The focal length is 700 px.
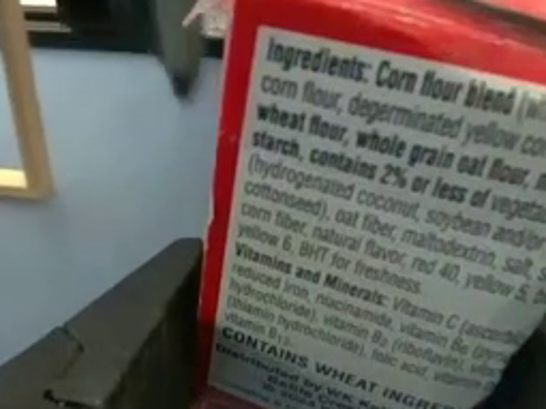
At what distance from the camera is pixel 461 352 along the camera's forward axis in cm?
7.3

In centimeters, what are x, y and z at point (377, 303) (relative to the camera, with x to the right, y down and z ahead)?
(1.0, 1.0, 7.1)

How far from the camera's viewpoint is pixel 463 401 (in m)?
0.080

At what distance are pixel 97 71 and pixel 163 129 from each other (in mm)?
131

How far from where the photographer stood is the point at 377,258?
0.067 meters

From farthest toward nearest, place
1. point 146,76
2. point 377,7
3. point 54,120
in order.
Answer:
point 146,76
point 54,120
point 377,7

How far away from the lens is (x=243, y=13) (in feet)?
0.171

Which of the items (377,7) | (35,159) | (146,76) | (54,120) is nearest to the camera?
(377,7)

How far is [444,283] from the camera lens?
2.64 inches

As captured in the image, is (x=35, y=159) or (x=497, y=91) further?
(x=35, y=159)

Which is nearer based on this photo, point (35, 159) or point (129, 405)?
point (129, 405)

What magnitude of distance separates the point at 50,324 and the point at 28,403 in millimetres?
322

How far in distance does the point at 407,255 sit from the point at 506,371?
1.05 inches

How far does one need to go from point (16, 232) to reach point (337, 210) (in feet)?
1.317

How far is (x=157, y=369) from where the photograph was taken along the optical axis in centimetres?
7.8

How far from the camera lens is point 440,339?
7.3 centimetres

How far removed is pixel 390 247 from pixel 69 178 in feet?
1.445

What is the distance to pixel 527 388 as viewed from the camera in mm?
78

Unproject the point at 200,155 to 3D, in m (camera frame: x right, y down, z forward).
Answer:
(-0.054, -0.037, 0.508)

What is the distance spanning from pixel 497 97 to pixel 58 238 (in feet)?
1.314

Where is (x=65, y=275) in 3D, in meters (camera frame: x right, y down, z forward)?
(-0.118, 0.040, 0.396)

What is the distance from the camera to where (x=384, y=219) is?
6.3 centimetres

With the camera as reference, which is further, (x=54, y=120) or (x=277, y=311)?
(x=54, y=120)
